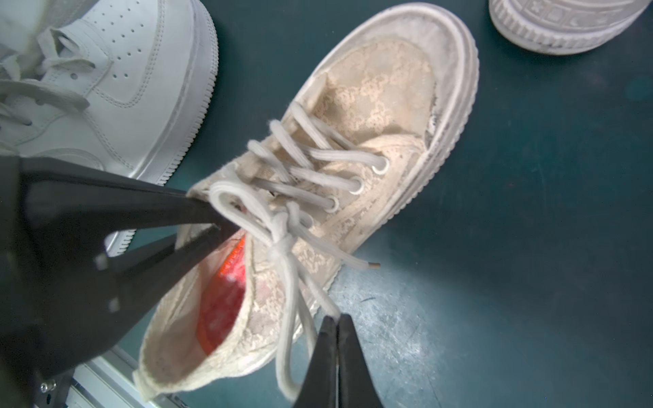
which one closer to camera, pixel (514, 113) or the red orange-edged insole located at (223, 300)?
red orange-edged insole located at (223, 300)
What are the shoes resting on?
They are on a smooth, dark green-blue surface.
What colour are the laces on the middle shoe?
The laces are white.
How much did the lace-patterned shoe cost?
Can't tell from the photo.
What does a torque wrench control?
How tightly a bolt is turned.
